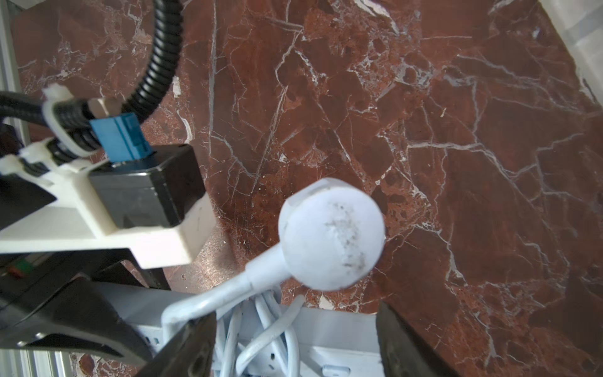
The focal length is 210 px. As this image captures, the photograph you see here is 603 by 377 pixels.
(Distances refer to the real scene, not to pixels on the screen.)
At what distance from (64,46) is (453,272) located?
61.6 centimetres

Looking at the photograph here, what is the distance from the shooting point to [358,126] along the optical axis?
0.876ft

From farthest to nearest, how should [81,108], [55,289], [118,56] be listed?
1. [118,56]
2. [55,289]
3. [81,108]

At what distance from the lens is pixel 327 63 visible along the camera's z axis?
0.916 feet

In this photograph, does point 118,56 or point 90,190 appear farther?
point 118,56

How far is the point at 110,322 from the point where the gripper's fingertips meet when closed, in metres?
0.11

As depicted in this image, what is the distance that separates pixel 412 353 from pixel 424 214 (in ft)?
0.72

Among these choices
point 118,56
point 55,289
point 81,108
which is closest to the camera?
point 81,108

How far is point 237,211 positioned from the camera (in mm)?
272

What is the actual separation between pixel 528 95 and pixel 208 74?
40.3 centimetres

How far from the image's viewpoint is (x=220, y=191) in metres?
0.28

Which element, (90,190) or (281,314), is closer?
(90,190)

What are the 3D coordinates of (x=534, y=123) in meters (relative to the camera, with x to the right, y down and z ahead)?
(0.280, -0.072, 0.246)

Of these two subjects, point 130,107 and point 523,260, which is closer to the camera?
point 130,107

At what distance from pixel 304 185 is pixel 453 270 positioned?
0.19 m

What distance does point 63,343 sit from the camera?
12.8 cm

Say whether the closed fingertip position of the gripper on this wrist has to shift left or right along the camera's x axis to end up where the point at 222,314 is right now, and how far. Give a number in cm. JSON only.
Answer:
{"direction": "left", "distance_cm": 4.1}

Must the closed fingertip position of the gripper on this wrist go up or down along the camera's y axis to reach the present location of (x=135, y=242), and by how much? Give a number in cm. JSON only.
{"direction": "up", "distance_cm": 3.0}

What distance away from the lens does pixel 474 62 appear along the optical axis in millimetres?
260

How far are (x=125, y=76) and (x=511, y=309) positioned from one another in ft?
1.84

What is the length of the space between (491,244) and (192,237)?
30.6 cm

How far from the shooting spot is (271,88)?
0.932 ft

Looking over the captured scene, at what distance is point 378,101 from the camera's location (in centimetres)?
26.8

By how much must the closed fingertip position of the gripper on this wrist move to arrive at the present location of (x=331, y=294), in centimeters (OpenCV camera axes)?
(4.3, 6.5, 15.5)

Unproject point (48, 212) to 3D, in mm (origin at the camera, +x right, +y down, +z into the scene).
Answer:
(-119, 10, 102)

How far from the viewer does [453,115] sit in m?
0.26

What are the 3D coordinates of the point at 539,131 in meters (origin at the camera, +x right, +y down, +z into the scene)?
(0.284, -0.063, 0.245)
